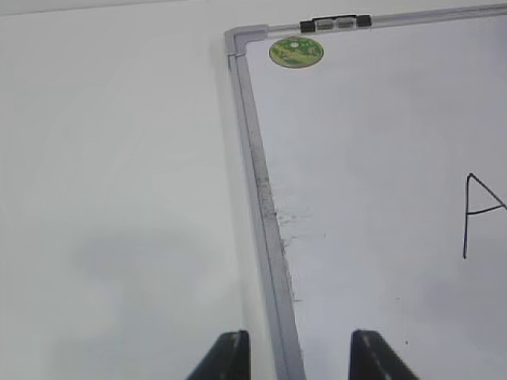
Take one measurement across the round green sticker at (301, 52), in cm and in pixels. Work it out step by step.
Physical span ≈ 5.4 cm
Edge pixels: (270, 52), (323, 52)
Span in pixels = 323 - 270 = 53 px
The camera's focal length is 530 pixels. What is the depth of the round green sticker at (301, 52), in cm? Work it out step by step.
Depth = focal length × physical span / span in pixels = 530 × 5.4 / 53 = 54.0 cm
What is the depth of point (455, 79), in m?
0.512
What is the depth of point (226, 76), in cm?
52.2
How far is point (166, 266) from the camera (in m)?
0.379
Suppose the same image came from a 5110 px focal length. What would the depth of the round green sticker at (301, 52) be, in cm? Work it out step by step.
Depth = focal length × physical span / span in pixels = 5110 × 5.4 / 53 = 520.6 cm
